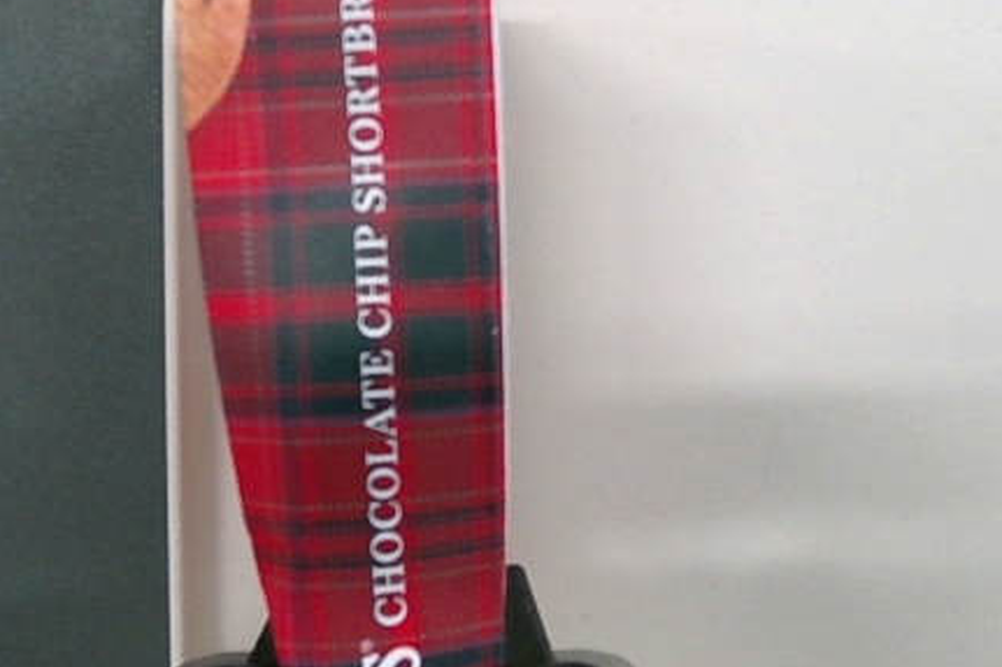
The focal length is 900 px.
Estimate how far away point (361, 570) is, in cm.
11.7
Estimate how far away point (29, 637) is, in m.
0.21
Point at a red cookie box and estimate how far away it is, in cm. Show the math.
Location: (352, 275)
Edge pixels: (212, 343), (502, 331)
Size in pixels = sqrt((502 - 212)**2 + (343 - 331)**2) = 290 px
Physical size ~ 3.5 cm
Depth = focal length * physical size / size in pixels = 900 * 3.5 / 290 = 10.9 cm
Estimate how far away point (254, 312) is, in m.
0.11
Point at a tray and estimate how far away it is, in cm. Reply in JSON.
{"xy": [835, 324], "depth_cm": 22.8}
